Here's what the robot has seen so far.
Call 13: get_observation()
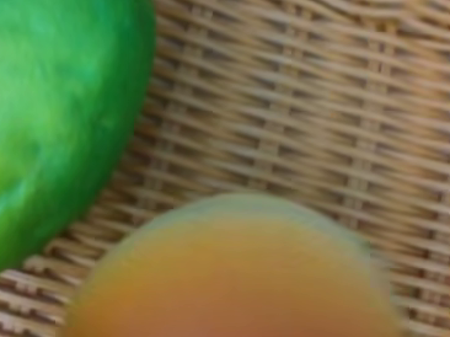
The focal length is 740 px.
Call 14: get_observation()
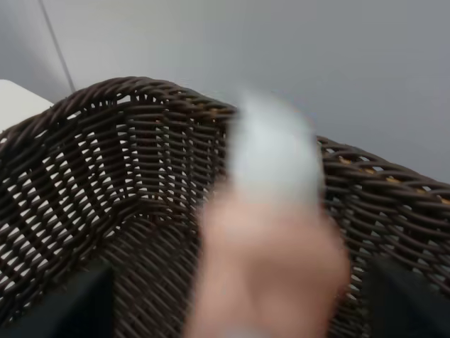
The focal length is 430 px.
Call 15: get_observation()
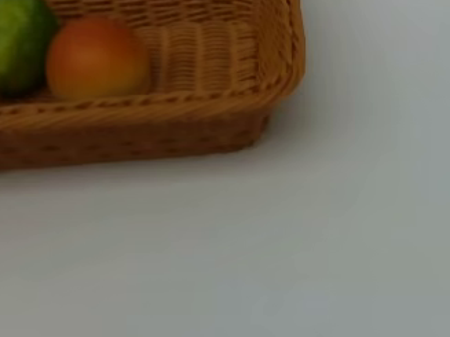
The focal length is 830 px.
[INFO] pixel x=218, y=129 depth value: 50.0 cm
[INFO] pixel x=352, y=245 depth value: 45.7 cm
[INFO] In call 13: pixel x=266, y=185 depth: 19.9 cm
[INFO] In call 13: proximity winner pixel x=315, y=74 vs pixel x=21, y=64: pixel x=21, y=64
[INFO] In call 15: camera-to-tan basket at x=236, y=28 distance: 59.7 cm
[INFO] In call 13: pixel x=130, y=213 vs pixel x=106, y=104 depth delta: 5.8 cm
